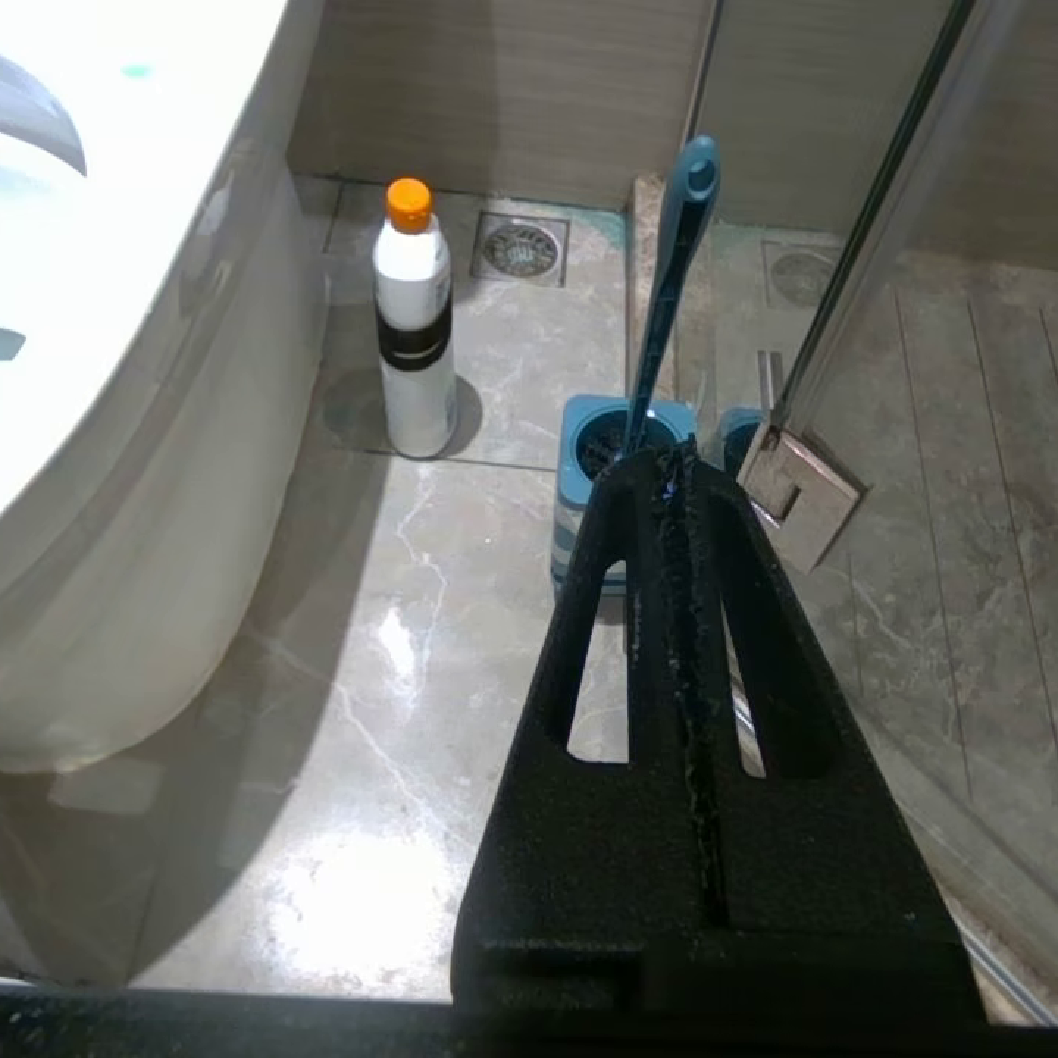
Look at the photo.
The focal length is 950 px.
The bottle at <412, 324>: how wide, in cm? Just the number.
6
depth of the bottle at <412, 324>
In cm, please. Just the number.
76
